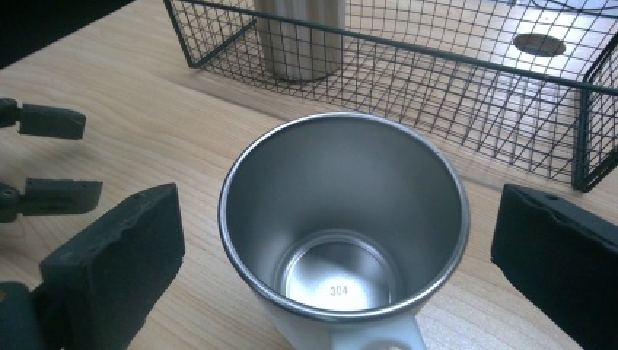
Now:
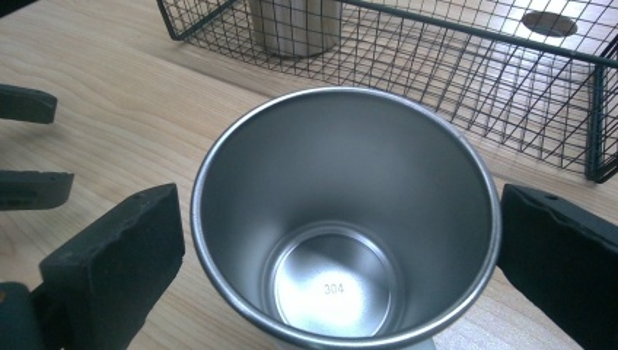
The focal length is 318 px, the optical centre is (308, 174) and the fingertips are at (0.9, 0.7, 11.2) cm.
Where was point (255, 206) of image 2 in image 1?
[268, 214]
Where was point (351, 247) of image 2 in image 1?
[355, 253]
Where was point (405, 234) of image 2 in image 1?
[400, 238]
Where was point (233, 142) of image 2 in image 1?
[251, 160]
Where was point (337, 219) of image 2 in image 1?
[342, 228]
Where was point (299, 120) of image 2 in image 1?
[305, 140]
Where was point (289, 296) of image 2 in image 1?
[298, 296]
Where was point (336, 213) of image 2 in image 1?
[341, 223]
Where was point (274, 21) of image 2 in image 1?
[282, 50]
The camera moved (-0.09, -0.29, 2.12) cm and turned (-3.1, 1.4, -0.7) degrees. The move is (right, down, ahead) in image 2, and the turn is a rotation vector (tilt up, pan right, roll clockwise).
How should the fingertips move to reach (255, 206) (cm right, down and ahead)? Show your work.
Same point in image 1: (268, 214)
Lens distortion: small
Without the rotation = (268, 214) rotated by (3.1, -1.4, 0.7) degrees = (260, 196)
Shift in y = 196 - 206 = -10 px
Pixels from centre = 196 - 174 = 22 px
Depth = (focal length · move down - pixels from centre · move ahead) / shift = (318 · (-0.29) - 22 · 2.12) / (-10) = (-92.22 - 46.64) / (-10) = -138.86 / (-10) = 13.9 cm
Right of the camera = (x - centre x) · depth / focal length = (255 - 308) · 13.9 / 318 = -2.3 cm
Down from the camera = (y - centre y) · depth / focal length = (206 - 174) · 13.9 / 318 = 1.4 cm
Offset = (right, down, depth) - fingertips = (-2.3, 1.4, 13.9) - (0.9, 0.7, 11.2) = (-3.2, 0.7, 2.7) cm
Between the fingers? no
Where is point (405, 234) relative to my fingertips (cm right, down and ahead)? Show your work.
Same point in image 1: (400, 238)
Lens distortion: small
Without the rotation = (400, 238) rotated by (3.1, -1.4, 0.7) degrees = (390, 221)
Shift in x = 390 - 405 = -15 px
Pixels from centre = 390 - 308 = 82 px
Depth = (focal length · move right - pixels from centre · move ahead) / shift = (318 · (-0.09) - 82 · 2.12) / (-15) = (-28.62 - 173.84) / (-15) = -202.46 / (-15) = 13.5 cm
Right of the camera = (x - centre x) · depth / focal length = (405 - 308) · 13.5 / 318 = 4.1 cm
Down from the camera = (y - centre y) · depth / focal length = (234 - 174) · 13.5 / 318 = 2.5 cm
Offset = (right, down, depth) - fingertips = (4.1, 2.5, 13.5) - (0.9, 0.7, 11.2) = (3.2, 1.8, 2.3) cm
Between the fingers? no
